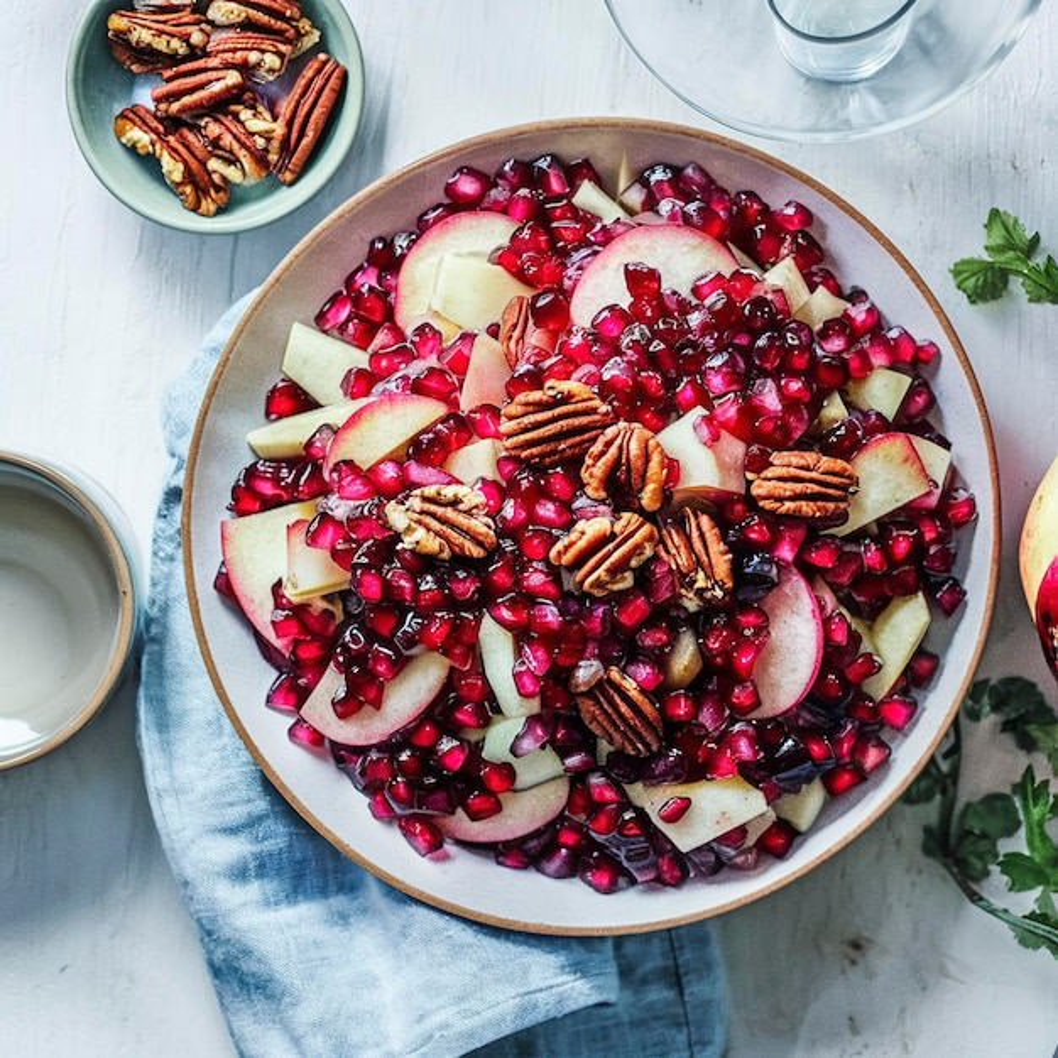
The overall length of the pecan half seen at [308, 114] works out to 45 mm.
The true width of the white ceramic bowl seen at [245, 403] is 255 mm.
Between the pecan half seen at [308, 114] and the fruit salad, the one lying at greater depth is the pecan half.
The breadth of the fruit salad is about 228 mm.
